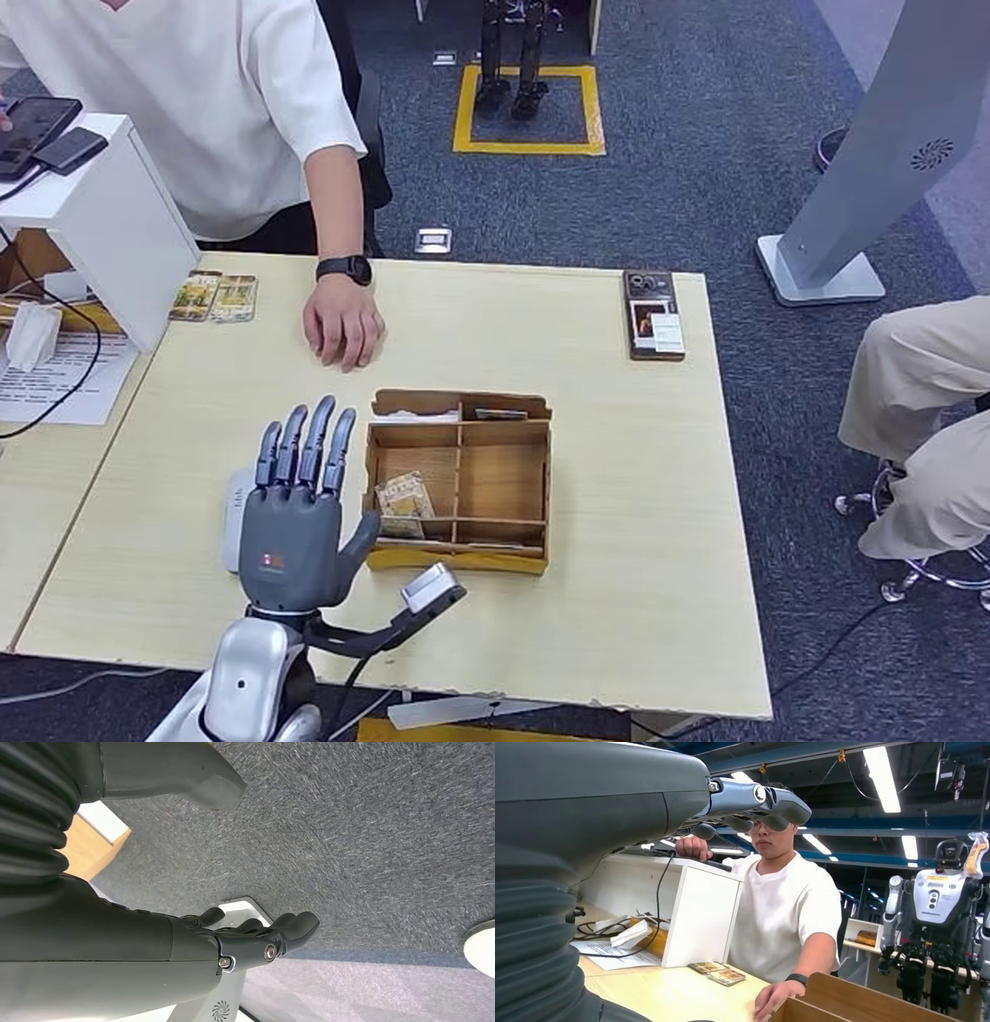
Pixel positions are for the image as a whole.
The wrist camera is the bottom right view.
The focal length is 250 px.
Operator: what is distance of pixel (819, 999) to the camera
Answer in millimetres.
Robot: Around 203 millimetres
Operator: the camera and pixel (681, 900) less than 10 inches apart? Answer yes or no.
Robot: No
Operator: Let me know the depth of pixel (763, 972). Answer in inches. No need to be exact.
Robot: Around 32 inches
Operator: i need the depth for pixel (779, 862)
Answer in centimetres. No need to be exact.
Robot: Around 86 centimetres
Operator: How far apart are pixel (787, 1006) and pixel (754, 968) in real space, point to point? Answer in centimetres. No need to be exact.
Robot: Around 65 centimetres
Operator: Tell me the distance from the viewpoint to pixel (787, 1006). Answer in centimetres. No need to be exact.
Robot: Around 19 centimetres
